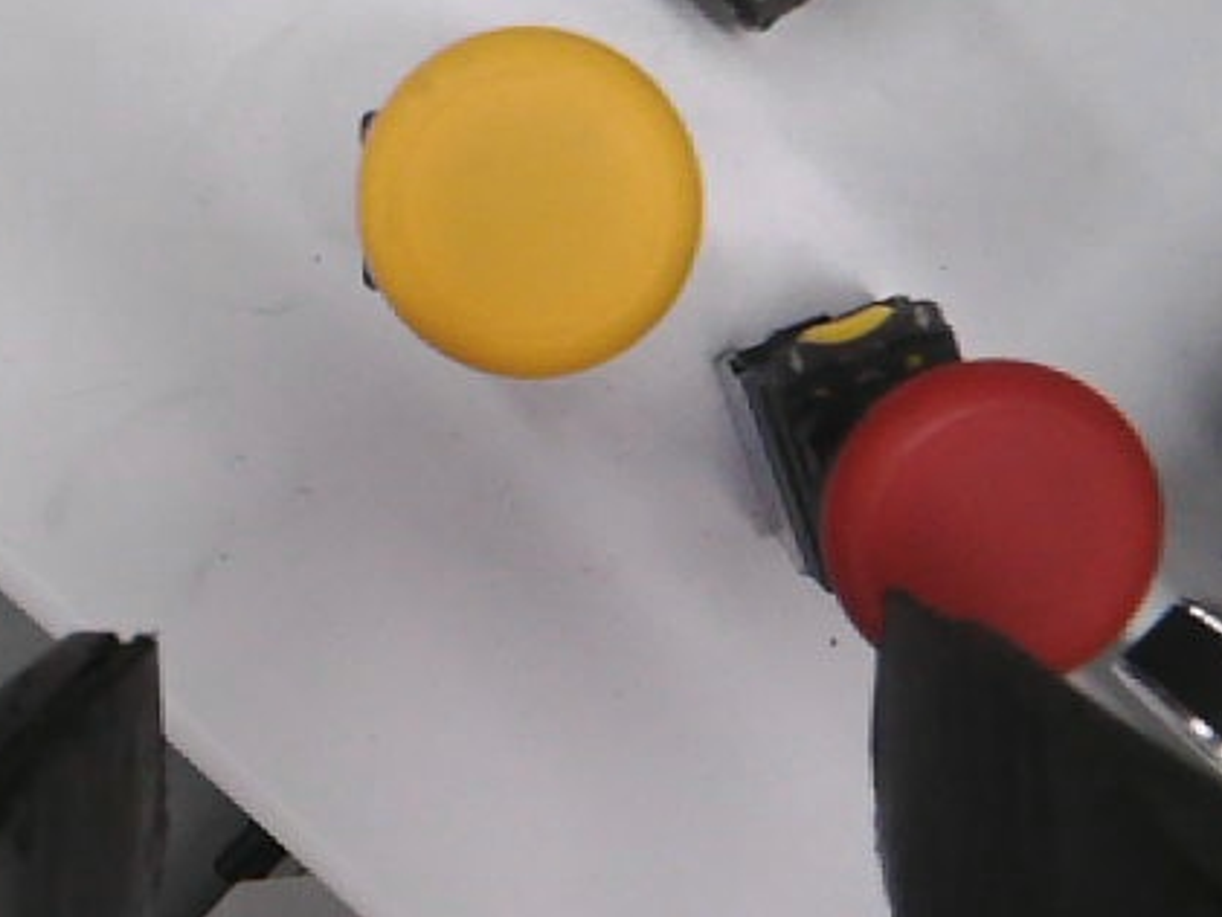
Turn the picture a full 360 degrees. Is the yellow button near [529, 178] now to the left or right of the red button near [994, 491]?
Answer:
Left.
If something is placed just right of the red button near [994, 491] in the picture, is it on the side of the red button near [994, 491] that faces the yellow button near [529, 178]?
Answer:
No.
